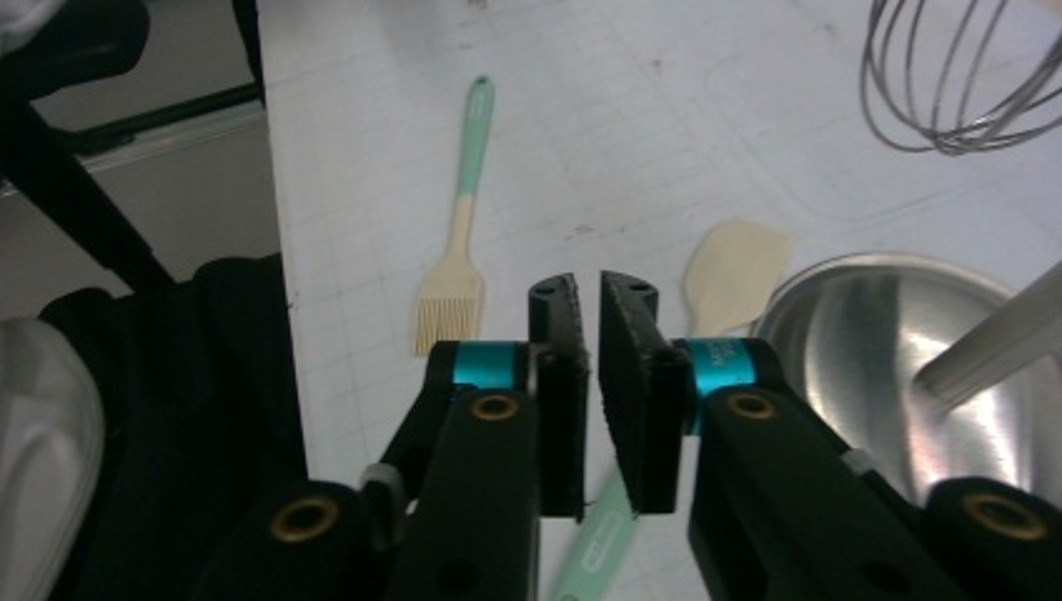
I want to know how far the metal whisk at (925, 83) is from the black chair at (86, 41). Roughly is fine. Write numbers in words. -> twenty-three inches
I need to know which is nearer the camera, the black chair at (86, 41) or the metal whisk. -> the metal whisk
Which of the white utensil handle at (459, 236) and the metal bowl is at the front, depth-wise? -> the metal bowl
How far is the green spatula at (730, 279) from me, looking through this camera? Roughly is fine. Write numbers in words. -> eleven inches
